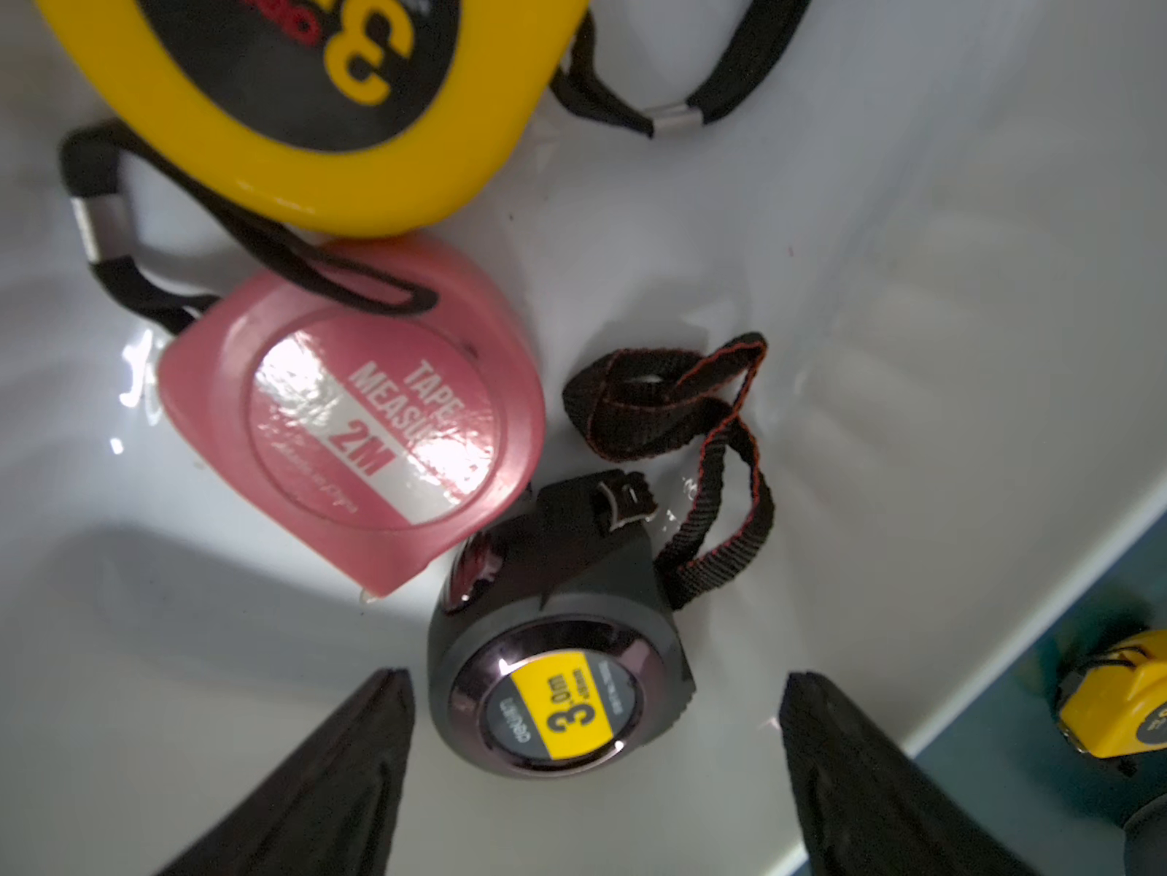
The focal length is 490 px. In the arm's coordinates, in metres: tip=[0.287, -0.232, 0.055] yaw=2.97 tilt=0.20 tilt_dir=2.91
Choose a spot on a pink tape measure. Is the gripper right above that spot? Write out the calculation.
Pink tape measure: at (360, 417)
Going straight down, the gripper lands at: (595, 681)
Offset right in the picture: about -0.037 m
Offset up in the picture: about 0.051 m
Picture right, in the arm's axes = (cos(yaw), sin(yaw)) = (cos(2.97), sin(2.97)) = (-0.985, 0.171)
Picture up, in the arm's axes = (-sin(yaw), cos(yaw)) = (-0.171, -0.985)
Move = offset right * picture right + offset up * picture up = -0.037 * (-0.985, 0.171) + 0.051 * (-0.171, -0.985) = (0.028, -0.057) m
New position = tip + move = (0.287, -0.232) + (0.028, -0.057) = (0.315, -0.289) m
Length of the move = sqrt(0.028^2 + (-0.057)^2) = 0.064 m
Lined up (within 0.02 m)? 0.064 >= 0.02, so no
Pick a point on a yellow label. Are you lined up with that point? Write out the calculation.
Yellow label: at (558, 667)
Going straight down, the gripper lands at: (595, 681)
Offset right in the picture: about -0.007 m
Offset up in the picture: about 0.006 m
Picture right, in the arm's axes = (cos(yaw), sin(yaw)) = (cos(2.97), sin(2.97)) = (-0.985, 0.171)
Picture up, in the arm's axes = (-sin(yaw), cos(yaw)) = (-0.171, -0.985)
Move = offset right * picture right + offset up * picture up = -0.007 * (-0.985, 0.171) + 0.006 * (-0.171, -0.985) = (0.006, -0.007) m
New position = tip + move = (0.287, -0.232) + (0.006, -0.007) = (0.293, -0.239) m
Length of the move = sqrt(0.006^2 + (-0.007)^2) = 0.009 m
Lined up (within 0.02 m)? 0.009 < 0.02, so yes
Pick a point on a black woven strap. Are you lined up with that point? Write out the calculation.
Black woven strap: at (694, 425)
Going straight down, the gripper lands at: (595, 681)
Offset right in the picture: about 0.029 m
Offset up in the picture: about 0.038 m
Picture right, in the arm's axes = (cos(yaw), sin(yaw)) = (cos(2.97), sin(2.97)) = (-0.985, 0.171)
Picture up, in the arm's axes = (-sin(yaw), cos(yaw)) = (-0.171, -0.985)
Move = offset right * picture right + offset up * picture up = 0.029 * (-0.985, 0.171) + 0.038 * (-0.171, -0.985) = (-0.035, -0.032) m
New position = tip + move = (0.287, -0.232) + (-0.035, -0.032) = (0.252, -0.264) m
Length of the move = sqrt((-0.035)^2 + (-0.032)^2) = 0.047 m
Lined up (within 0.02 m)? 0.047 >= 0.02, so no
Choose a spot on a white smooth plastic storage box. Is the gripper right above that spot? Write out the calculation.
White smooth plastic storage box: at (968, 341)
Going straight down, the gripper lands at: (595, 681)
Offset right in the picture: about 0.073 m
Offset up in the picture: about 0.059 m
Picture right, in the arm's axes = (cos(yaw), sin(yaw)) = (cos(2.97), sin(2.97)) = (-0.985, 0.171)
Picture up, in the arm's axes = (-sin(yaw), cos(yaw)) = (-0.171, -0.985)
Move = offset right * picture right + offset up * picture up = 0.073 * (-0.985, 0.171) + 0.059 * (-0.171, -0.985) = (-0.082, -0.046) m
New position = tip + move = (0.287, -0.232) + (-0.082, -0.046) = (0.205, -0.278) m
Length of the move = sqrt((-0.082)^2 + (-0.046)^2) = 0.094 m
Lined up (within 0.02 m)? 0.094 >= 0.02, so no
